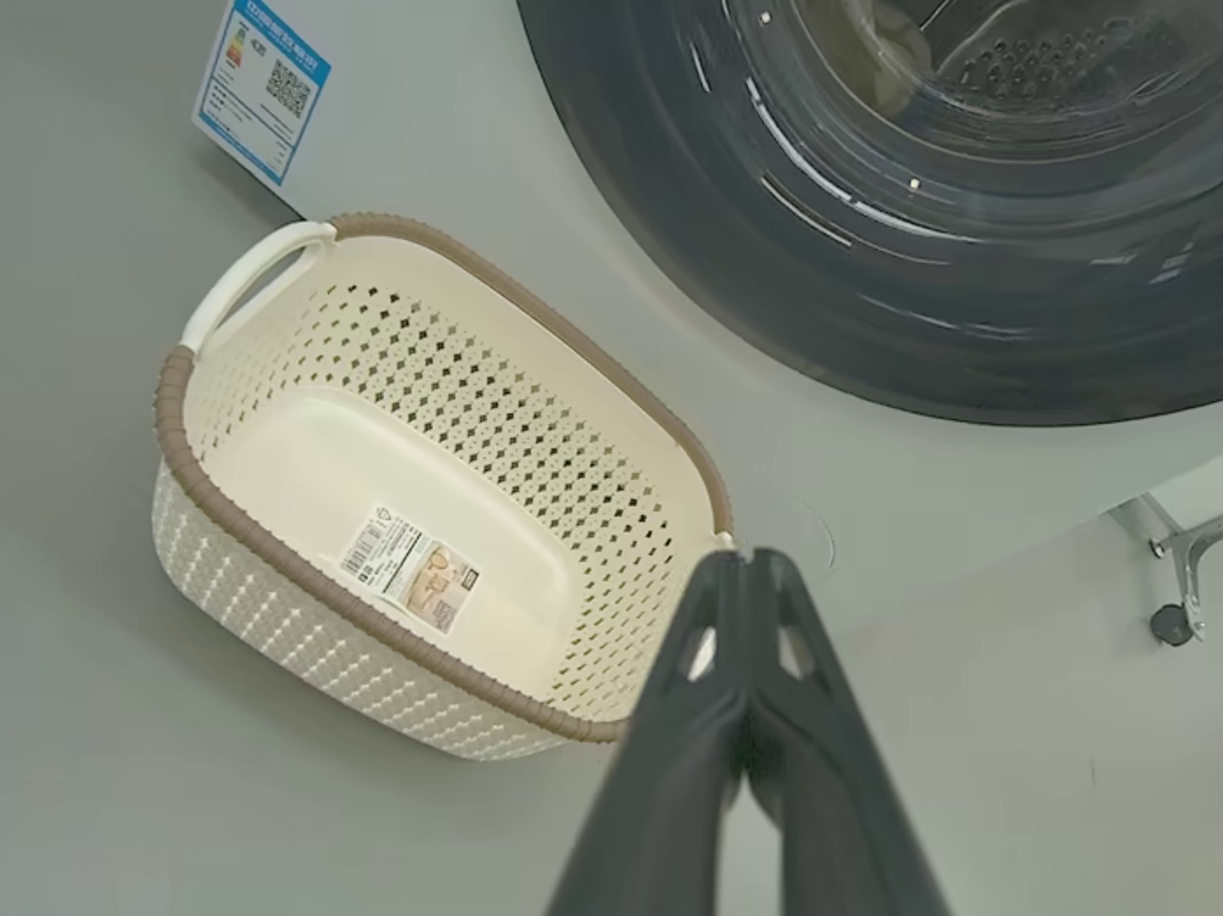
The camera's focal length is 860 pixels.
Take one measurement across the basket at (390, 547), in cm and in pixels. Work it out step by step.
Physical size: about 23.8 cm
Opposite edges: (300, 679), (552, 311)
Size in pixels = sqrt((552 - 300)^2 + (679 - 311)^2) = 446 px
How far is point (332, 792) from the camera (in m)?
0.436
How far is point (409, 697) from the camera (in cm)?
39.4
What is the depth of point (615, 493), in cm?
56.3
